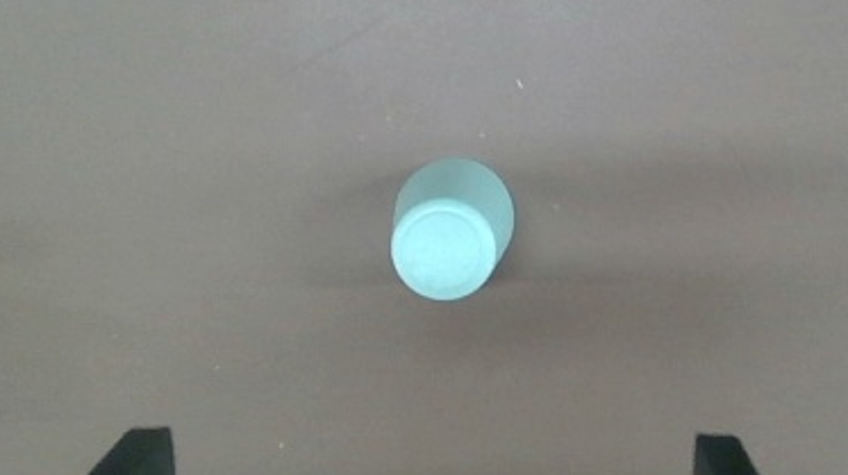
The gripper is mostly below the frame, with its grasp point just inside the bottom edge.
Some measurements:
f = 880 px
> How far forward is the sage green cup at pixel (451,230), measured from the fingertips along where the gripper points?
About 0.305 meters.
